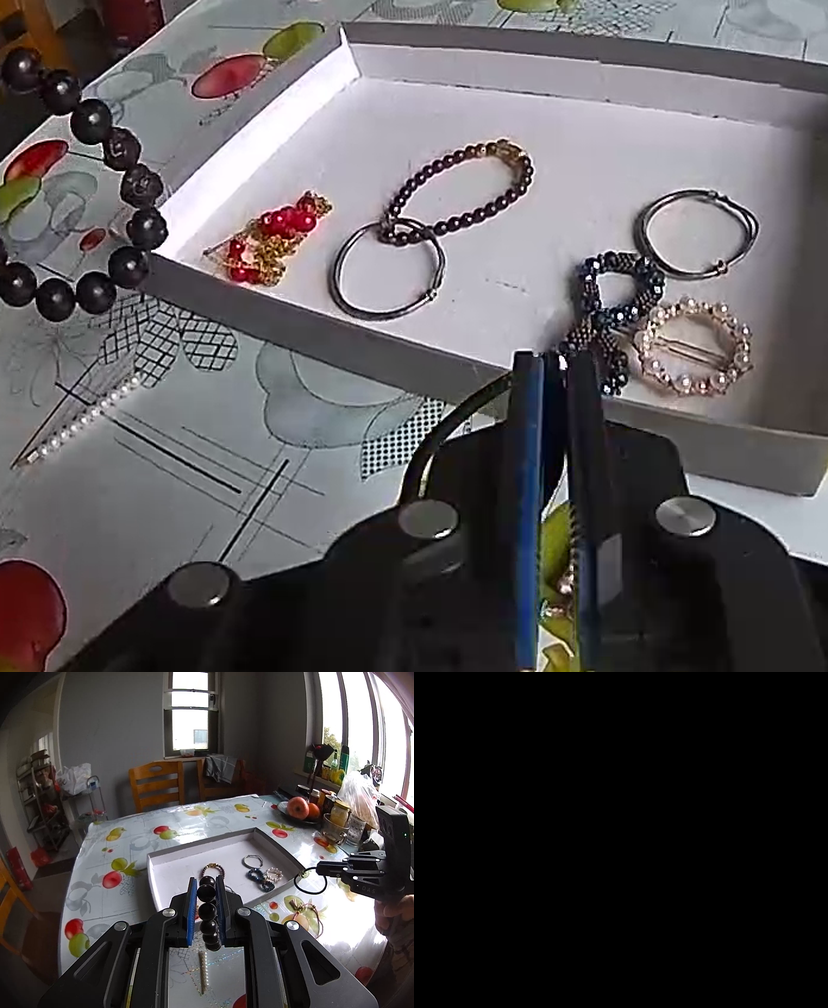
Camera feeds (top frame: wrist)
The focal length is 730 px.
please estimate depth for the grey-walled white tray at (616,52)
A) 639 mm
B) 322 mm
B) 322 mm
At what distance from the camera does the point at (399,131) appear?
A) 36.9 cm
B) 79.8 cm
A) 36.9 cm
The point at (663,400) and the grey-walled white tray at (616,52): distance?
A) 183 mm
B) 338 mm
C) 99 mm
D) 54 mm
A) 183 mm
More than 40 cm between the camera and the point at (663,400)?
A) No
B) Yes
A) No
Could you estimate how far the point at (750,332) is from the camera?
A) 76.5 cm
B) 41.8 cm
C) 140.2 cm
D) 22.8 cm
D) 22.8 cm
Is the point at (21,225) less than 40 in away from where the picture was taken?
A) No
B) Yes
B) Yes
